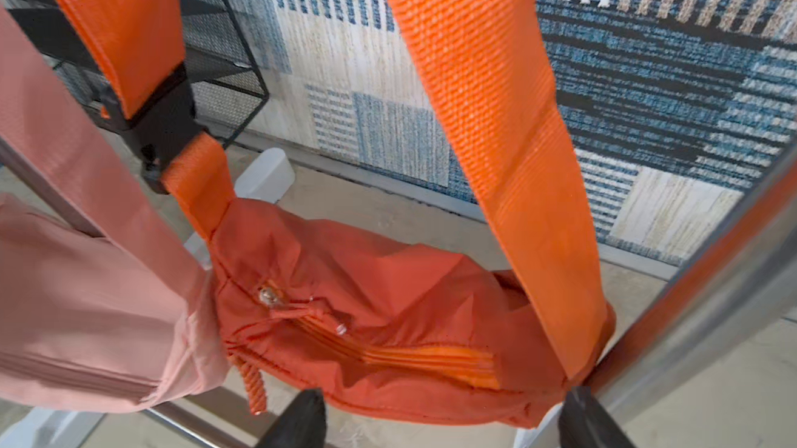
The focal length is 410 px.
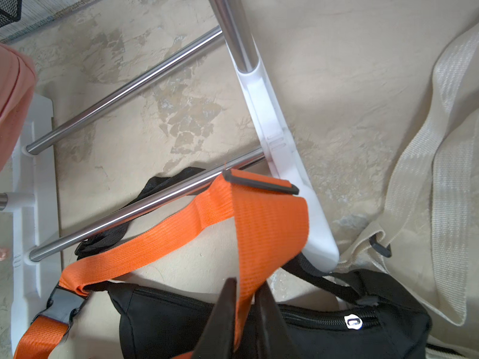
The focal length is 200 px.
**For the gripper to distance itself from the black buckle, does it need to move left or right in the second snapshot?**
left

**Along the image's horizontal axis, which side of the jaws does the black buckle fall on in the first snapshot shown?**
left

